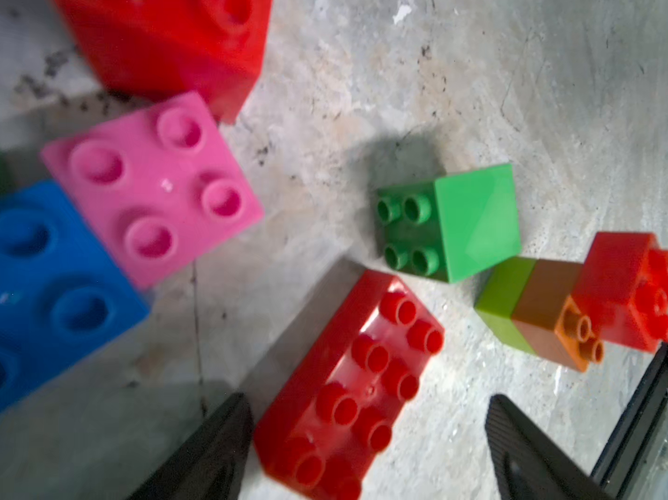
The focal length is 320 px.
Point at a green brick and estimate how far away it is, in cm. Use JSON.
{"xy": [450, 218], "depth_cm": 10.2}
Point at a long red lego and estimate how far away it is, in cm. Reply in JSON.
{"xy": [325, 426], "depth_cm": 9.3}
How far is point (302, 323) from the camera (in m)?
0.11
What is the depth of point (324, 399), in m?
0.09
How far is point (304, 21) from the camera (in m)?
0.11
